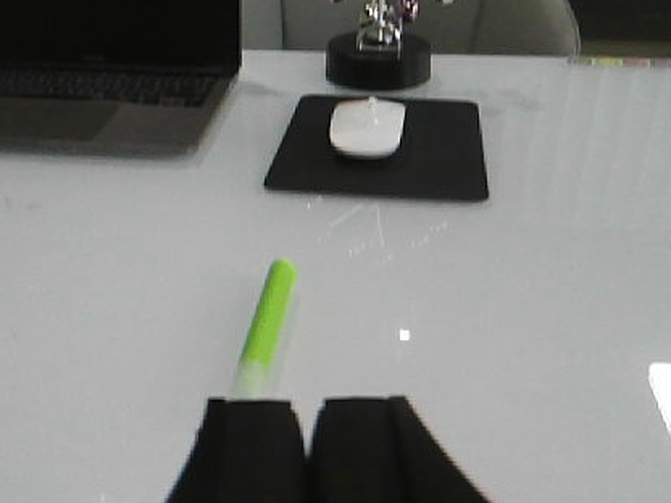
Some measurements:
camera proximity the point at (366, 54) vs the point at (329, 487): the point at (329, 487)
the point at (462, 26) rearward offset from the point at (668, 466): 65.9 cm
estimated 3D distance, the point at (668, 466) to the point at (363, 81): 51.0 cm
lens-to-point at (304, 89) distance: 78.3 cm
